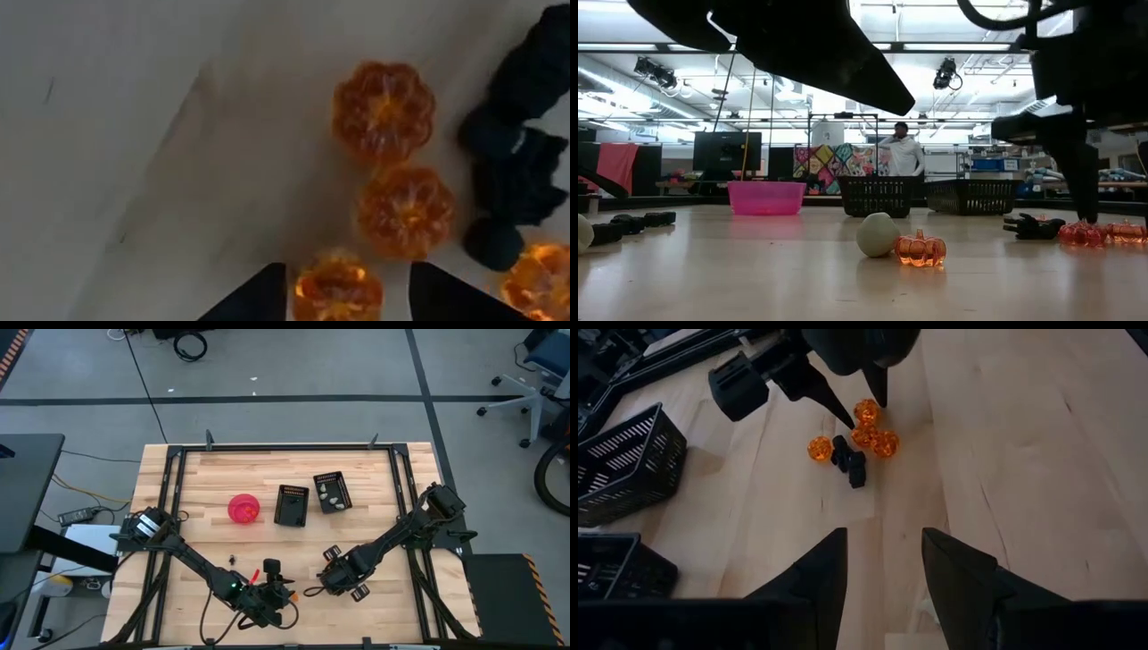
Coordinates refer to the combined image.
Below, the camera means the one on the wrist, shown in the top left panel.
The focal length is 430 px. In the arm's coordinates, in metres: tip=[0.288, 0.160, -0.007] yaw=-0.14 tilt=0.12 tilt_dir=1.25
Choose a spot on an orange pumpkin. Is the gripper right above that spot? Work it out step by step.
Orange pumpkin: pixel (335, 299)
Spot straight below the gripper: (347, 280)
Offset right in the picture ~ -0.004 m
Offset up in the picture ~ -0.003 m
Picture right, in the arm's axes = (cos(yaw), sin(yaw)) = (cos(-0.14), sin(-0.14)) = (0.990, -0.140)
Picture up, in the arm's axes = (-sin(yaw), cos(yaw)) = (0.140, 0.990)
Move = offset right * picture right + offset up * picture up = -0.004 * (0.990, -0.140) + (-0.003) * (0.140, 0.990) = (-0.004, -0.002) m
Target = tip + move = (0.288, 0.160) + (-0.004, -0.002) = (0.284, 0.158) m
Length of the move = sqrt((-0.004)**2 + (-0.002)**2) = 0.004 m
Lined up (within 0.02 m)? 0.004 < 0.02, so yes
